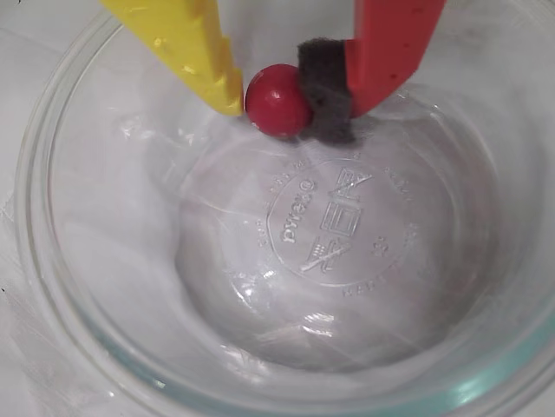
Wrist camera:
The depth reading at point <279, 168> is 97 mm.
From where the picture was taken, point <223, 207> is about 100 mm away.
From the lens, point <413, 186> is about 94 mm away.
